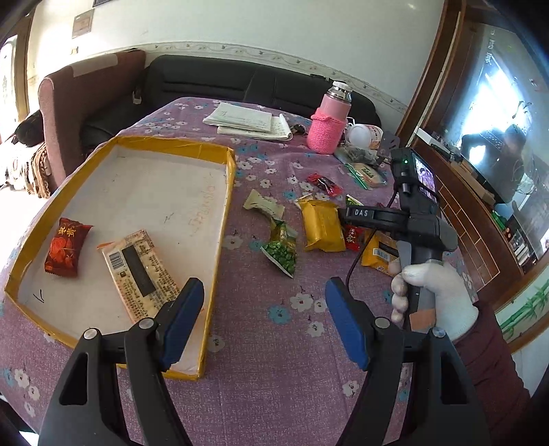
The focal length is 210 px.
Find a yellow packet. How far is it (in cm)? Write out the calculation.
Pixel: (323, 225)
Edge pixels: (315, 199), (326, 252)
Size in the image = √((326 - 315)² + (252 - 199)²) = 54 px
Real size ≈ 7.3 cm
Depth = focal length · real size / size in the image = 210 · 7.3 / 54 = 28.4 cm
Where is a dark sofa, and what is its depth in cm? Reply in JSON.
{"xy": [240, 79], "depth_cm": 119.2}
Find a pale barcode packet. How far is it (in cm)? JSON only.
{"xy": [141, 271], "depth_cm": 17.2}
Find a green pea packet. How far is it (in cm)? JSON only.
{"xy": [283, 250], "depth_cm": 22.9}
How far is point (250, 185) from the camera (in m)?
0.334
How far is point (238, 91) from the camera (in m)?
1.231
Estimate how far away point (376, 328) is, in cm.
6.7
